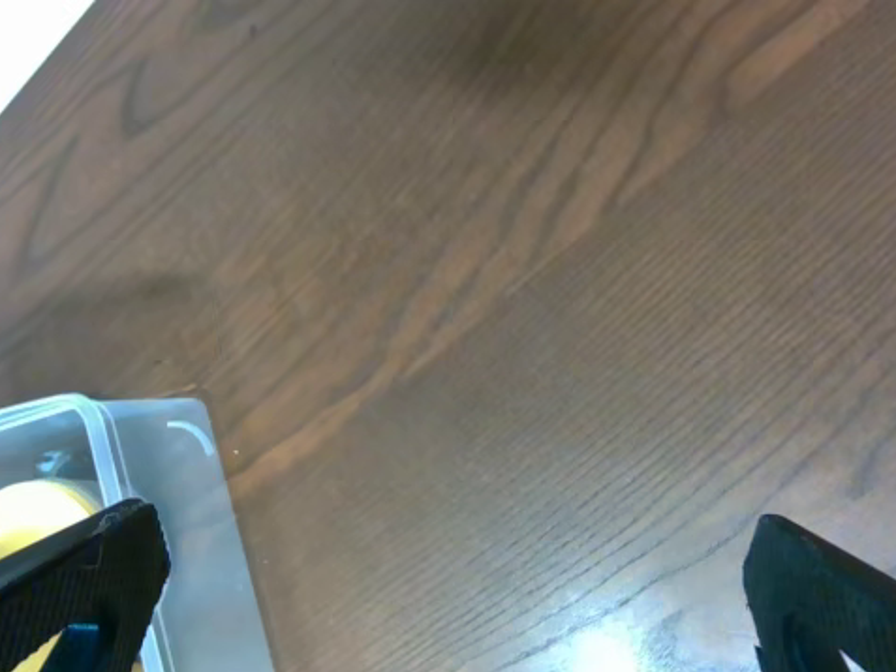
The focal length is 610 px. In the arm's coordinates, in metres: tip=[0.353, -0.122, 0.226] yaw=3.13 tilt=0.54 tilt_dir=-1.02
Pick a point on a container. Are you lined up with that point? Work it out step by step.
Container: pixel (128, 449)
Where the gripper would land: (584, 413)
Offset right in the picture ≈ -0.219 m
Offset up in the picture ≈ -0.020 m
Picture right, in the arm's axes = (cos(yaw), sin(yaw)) = (cos(3.13), sin(3.13)) = (-1.000, 0.012)
Picture up, in the arm's axes = (-sin(yaw), cos(yaw)) = (-0.012, -1.000)
Move = offset right × picture right + offset up × picture up = -0.219 × (-1.000, 0.012) + (-0.020) × (-0.012, -1.000) = (0.219, 0.017) m
New position = tip + move = (0.353, -0.122) + (0.219, 0.017) = (0.572, -0.105) m
Distance to move = √(0.219² + 0.017²) = 0.220 m
Lined up (within 0.02 m)? 0.220 ≥ 0.02, so no
